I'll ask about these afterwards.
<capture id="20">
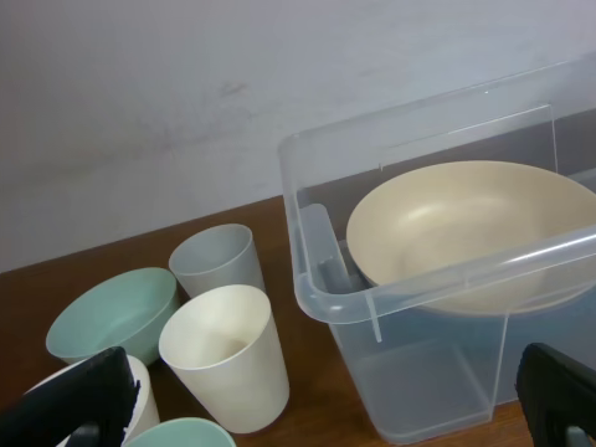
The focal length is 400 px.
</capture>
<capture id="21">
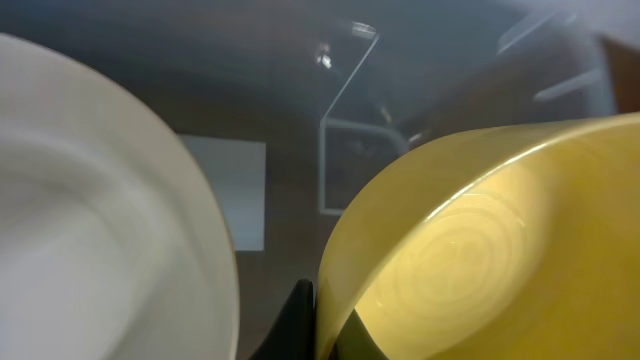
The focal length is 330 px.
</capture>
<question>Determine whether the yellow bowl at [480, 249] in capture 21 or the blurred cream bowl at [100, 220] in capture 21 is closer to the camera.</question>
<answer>The yellow bowl is closer.</answer>
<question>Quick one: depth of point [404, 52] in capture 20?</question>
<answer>It's roughly 56.0cm from the lens.</answer>
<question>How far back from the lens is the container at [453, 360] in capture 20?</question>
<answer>It's about 21.2cm away.</answer>
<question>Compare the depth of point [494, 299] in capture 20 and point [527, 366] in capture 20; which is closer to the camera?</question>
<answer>Going with point [527, 366] in capture 20.</answer>
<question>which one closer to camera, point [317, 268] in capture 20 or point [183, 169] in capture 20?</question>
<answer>That would be point [317, 268] in capture 20.</answer>
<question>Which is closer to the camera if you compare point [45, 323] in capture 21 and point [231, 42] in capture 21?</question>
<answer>Point [45, 323] in capture 21, by the look of it.</answer>
